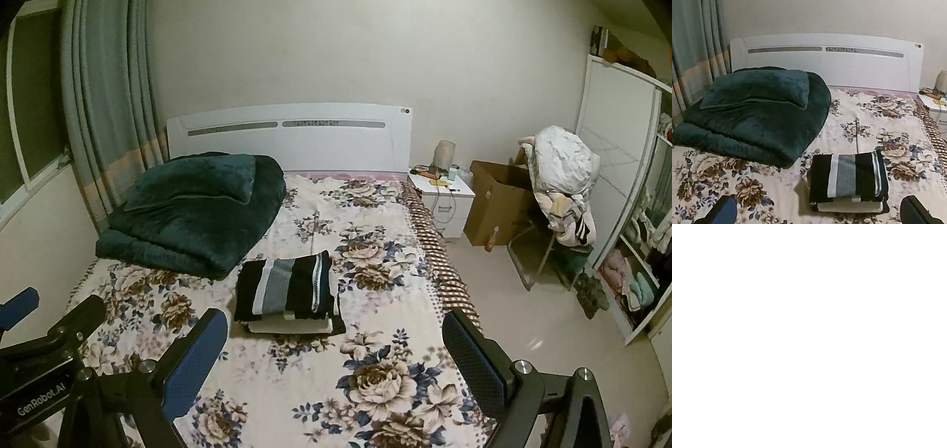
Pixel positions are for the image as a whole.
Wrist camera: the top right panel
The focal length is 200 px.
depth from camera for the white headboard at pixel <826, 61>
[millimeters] around 1746 millimeters
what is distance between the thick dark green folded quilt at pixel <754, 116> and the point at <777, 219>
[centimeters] around 55.3 centimeters
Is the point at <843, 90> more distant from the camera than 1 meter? yes
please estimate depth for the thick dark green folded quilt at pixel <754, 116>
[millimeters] around 1038 millimeters
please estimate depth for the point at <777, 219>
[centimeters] around 69.4 centimeters
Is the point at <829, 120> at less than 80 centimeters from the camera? no
